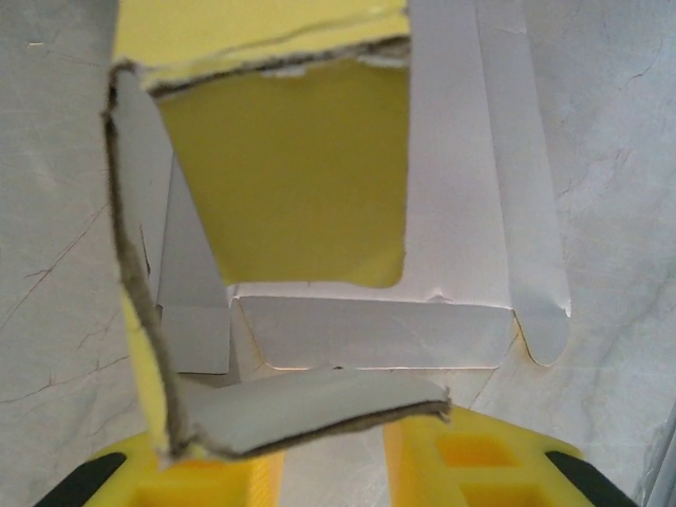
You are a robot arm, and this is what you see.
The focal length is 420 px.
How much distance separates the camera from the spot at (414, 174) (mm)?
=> 205 millimetres.
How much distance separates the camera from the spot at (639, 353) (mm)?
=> 217 millimetres.
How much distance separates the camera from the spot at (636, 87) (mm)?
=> 278 millimetres.
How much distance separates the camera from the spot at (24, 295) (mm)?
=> 143 millimetres.
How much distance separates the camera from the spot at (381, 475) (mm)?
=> 162 millimetres.
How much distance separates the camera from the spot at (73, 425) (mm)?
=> 137 millimetres.
